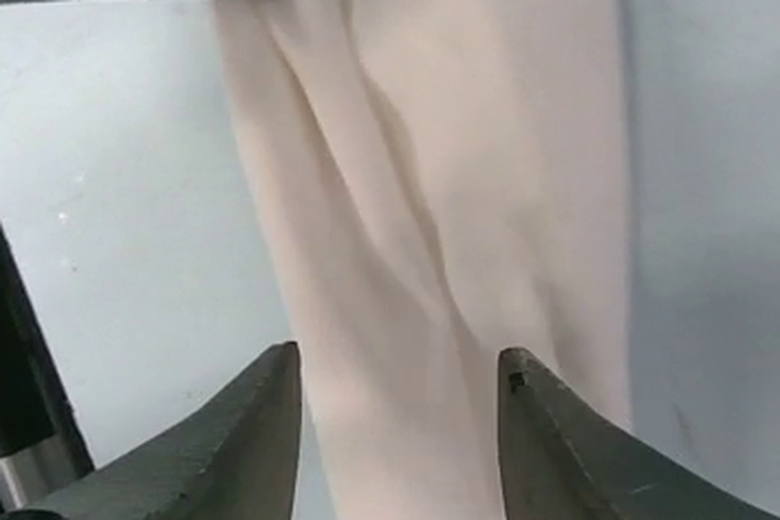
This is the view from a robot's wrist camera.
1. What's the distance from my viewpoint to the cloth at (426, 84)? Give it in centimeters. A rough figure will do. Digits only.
17
